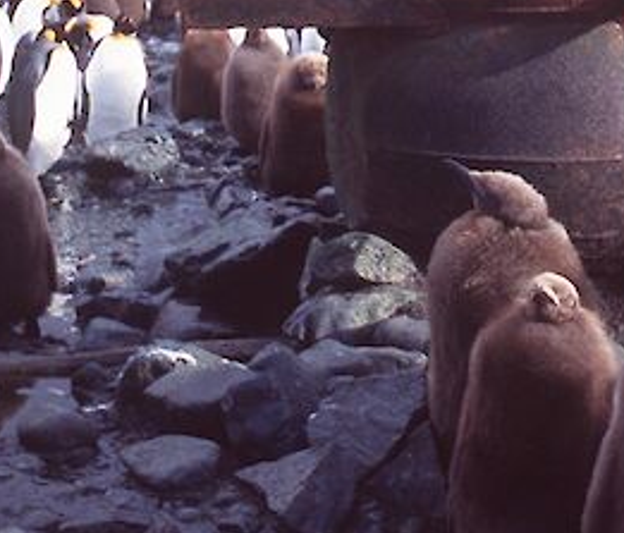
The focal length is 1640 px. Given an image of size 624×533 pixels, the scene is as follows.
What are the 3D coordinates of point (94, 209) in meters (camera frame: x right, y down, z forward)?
(-1.01, -0.27, 7.73)

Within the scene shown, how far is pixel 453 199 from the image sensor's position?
518 cm

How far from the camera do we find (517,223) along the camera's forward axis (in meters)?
3.98

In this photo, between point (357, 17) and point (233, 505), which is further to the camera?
point (357, 17)

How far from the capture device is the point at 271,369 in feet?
15.4

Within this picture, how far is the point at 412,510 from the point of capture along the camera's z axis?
13.3 feet

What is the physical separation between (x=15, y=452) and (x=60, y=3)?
18.5ft

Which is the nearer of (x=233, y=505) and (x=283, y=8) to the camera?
(x=233, y=505)

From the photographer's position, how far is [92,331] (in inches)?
231

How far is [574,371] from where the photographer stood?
11.1ft

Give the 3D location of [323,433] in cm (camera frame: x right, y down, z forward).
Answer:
(3, 43, 429)

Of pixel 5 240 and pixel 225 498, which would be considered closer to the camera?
pixel 225 498

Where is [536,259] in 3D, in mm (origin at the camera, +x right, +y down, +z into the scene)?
(536, -17, 3893)

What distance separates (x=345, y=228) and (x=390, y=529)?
7.46 ft

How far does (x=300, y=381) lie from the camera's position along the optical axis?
15.4 ft

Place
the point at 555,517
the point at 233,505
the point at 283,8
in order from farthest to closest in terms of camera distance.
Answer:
1. the point at 283,8
2. the point at 233,505
3. the point at 555,517

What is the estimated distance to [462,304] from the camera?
12.7 ft

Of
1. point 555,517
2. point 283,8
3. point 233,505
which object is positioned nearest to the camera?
point 555,517

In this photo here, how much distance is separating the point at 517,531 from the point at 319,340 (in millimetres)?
1855

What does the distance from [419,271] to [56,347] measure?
131 cm

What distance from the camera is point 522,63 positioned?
4991 millimetres

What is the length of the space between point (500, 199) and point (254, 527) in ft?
3.33

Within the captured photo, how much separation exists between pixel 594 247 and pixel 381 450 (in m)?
1.28
